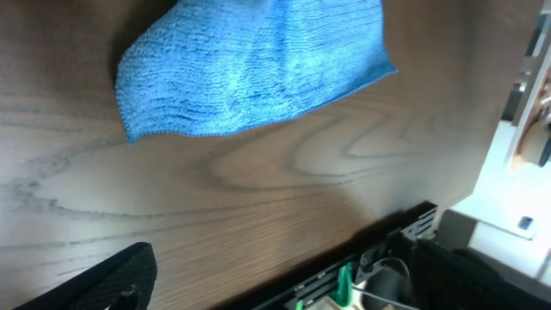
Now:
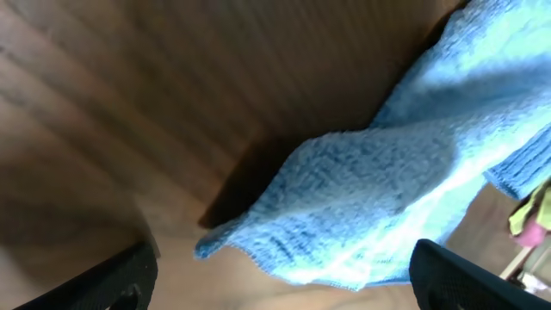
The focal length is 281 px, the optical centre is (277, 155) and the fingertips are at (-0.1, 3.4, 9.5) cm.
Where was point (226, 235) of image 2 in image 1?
[130, 126]
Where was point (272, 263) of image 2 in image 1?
[187, 128]
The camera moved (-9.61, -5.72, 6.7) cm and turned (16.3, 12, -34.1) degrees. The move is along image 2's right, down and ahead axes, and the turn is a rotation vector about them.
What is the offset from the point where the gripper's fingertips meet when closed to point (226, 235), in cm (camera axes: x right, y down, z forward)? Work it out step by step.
In image 1: (130, 126)
Lens distortion: small
With the camera's turn undone = (130, 126) rotated by (-16.3, -12, 34.1) degrees = (79, 99)
Parallax in x = 79 − 226 = -147 px
Pixels from centre = 79 − 277 = -198 px
Depth = (focal length × move right − pixels from centre × move ahead) ÷ parallax = (281 × (-9.61) − (-198) × 6.7) ÷ (-147) = (-2700.41 − (-1326.6)) ÷ (-147) = -1373.81 ÷ (-147) = 9.3 cm
Right of the camera = (x − centre x) × depth ÷ focal length = (226 − 277) × 9.3 ÷ 281 = -1.7 cm
Down from the camera = (y − centre y) × depth ÷ focal length = (235 − 155) × 9.3 ÷ 281 = 2.6 cm
Offset = (right, down, depth) − fingertips = (-1.7, 2.6, 9.3) − (-0.1, 3.4, 9.5) = (-1.6, -0.8, -0.2) cm
Would closing now pinch that exact spot? yes
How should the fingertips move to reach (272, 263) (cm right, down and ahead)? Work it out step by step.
In image 1: (187, 128)
Lens distortion: small
With the camera's turn undone = (187, 128) rotated by (-16.3, -12, 34.1) degrees = (132, 137)
Parallax in x = 132 − 272 = -140 px
Pixels from centre = 132 − 277 = -145 px
Depth = (focal length × move right − pixels from centre × move ahead) ÷ parallax = (281 × (-9.61) − (-145) × 6.7) ÷ (-140) = (-2700.41 − (-971.5)) ÷ (-140) = -1728.91 ÷ (-140) = 12.3 cm
Right of the camera = (x − centre x) × depth ÷ focal length = (272 − 277) × 12.3 ÷ 281 = -0.2 cm
Down from the camera = (y − centre y) × depth ÷ focal length = (263 − 155) × 12.3 ÷ 281 = 4.7 cm
Offset = (right, down, depth) − fingertips = (-0.2, 4.7, 12.3) − (-0.1, 3.4, 9.5) = (-0.1, 1.3, 2.8) cm
Would closing now pinch that exact spot? no
